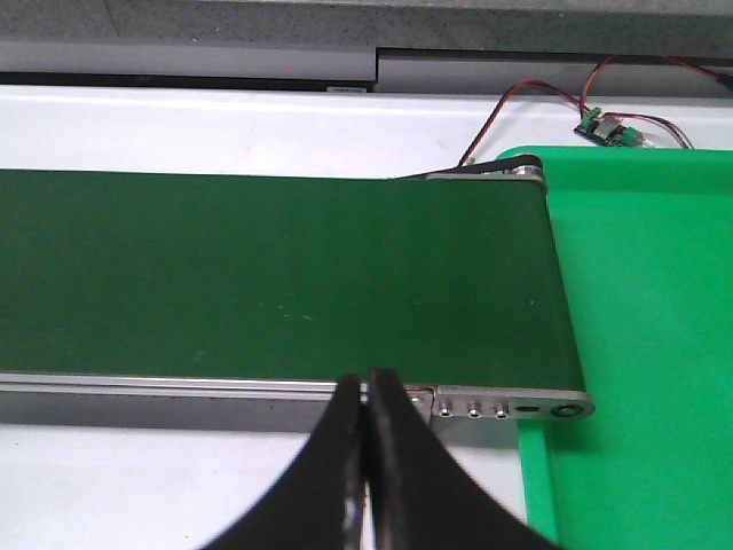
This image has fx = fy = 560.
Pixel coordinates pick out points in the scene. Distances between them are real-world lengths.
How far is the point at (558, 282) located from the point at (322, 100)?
306 mm

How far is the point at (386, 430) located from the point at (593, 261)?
364 mm

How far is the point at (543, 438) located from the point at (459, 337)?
72 mm

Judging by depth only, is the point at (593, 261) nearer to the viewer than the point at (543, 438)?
no

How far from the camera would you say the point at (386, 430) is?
88 mm

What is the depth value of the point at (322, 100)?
534 mm

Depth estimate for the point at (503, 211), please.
357 mm

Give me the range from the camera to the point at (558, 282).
324 mm

